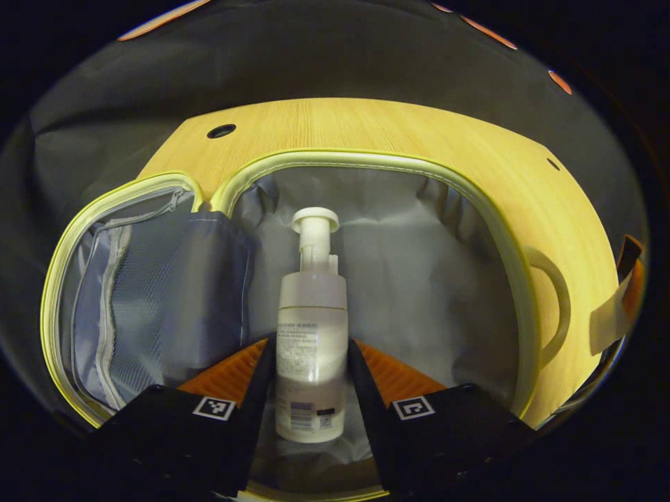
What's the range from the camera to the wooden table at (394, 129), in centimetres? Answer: Estimated at 33.5 cm.
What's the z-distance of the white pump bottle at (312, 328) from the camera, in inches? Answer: About 4.6 in.
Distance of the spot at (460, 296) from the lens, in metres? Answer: About 0.171 m.
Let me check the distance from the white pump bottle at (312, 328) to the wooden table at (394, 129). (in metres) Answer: The distance is about 0.387 m.
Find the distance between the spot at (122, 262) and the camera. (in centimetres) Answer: Roughly 16.1 cm from the viewpoint.
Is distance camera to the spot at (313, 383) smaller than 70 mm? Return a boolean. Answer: False
